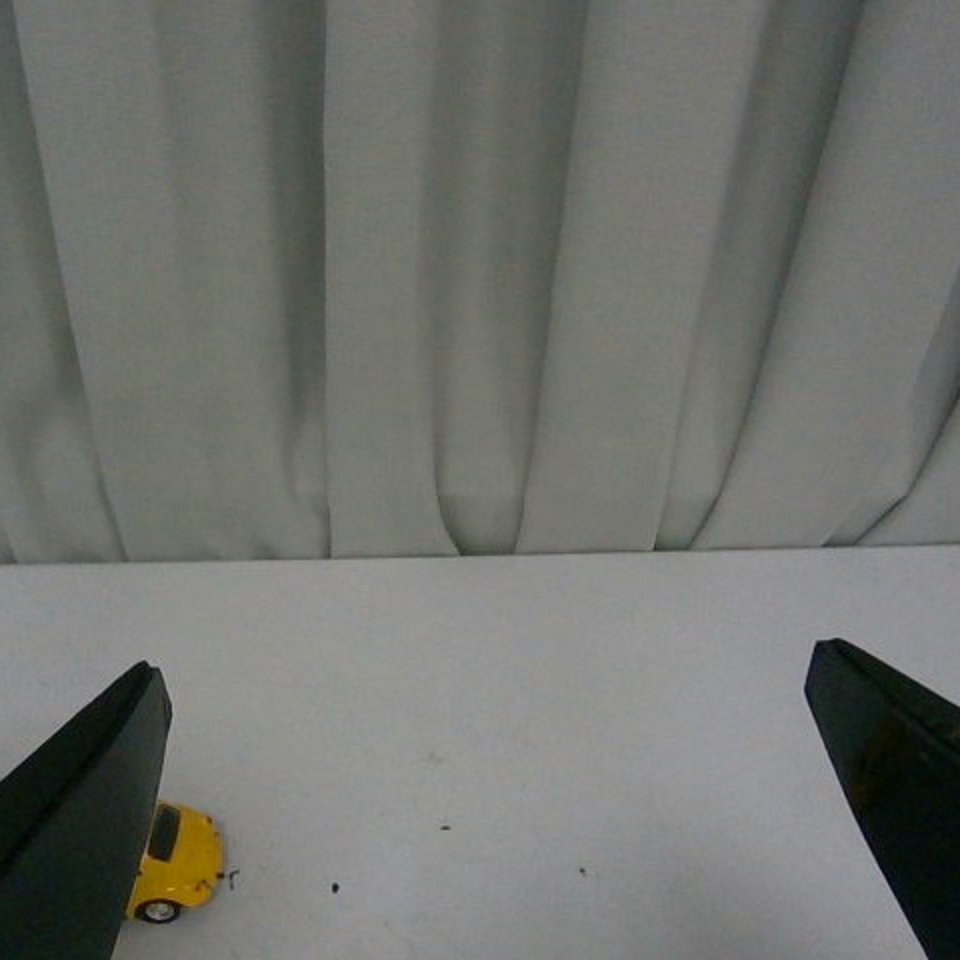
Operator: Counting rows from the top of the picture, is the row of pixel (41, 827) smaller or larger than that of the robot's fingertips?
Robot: Larger.
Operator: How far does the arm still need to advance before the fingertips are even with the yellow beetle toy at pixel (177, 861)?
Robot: 129 millimeters.
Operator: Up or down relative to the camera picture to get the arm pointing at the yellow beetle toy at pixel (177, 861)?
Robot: Down.
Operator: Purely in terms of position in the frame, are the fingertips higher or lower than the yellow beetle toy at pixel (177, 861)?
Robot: Higher.
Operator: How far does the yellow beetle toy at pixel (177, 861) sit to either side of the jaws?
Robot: 95 millimeters left.
